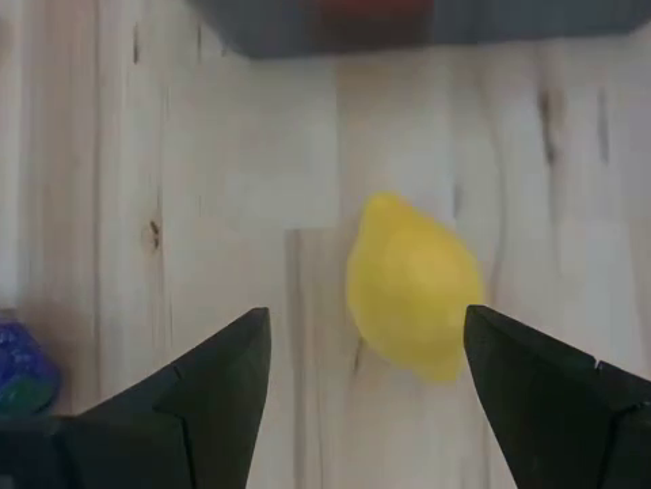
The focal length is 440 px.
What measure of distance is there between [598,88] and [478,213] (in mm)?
67

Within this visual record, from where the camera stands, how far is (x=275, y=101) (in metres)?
0.17

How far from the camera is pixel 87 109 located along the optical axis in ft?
0.59

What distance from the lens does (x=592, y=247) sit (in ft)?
0.54

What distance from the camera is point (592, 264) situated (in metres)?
0.16

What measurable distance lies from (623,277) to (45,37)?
0.25 metres

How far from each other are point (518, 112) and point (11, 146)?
20.4 centimetres

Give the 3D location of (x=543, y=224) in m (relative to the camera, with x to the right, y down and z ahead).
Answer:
(0.082, -0.007, 0.165)

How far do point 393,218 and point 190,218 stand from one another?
8.0 centimetres

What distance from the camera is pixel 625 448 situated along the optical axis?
0.06 m

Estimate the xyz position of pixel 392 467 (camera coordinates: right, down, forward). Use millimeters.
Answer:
(25, 83, 163)

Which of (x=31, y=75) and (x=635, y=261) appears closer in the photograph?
(x=635, y=261)

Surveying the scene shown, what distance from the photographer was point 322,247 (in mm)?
170

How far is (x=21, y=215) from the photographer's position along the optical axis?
17.8 cm

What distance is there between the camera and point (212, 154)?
0.17m

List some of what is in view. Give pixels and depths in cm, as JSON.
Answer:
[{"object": "lemon", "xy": [414, 304], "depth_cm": 13.0}]
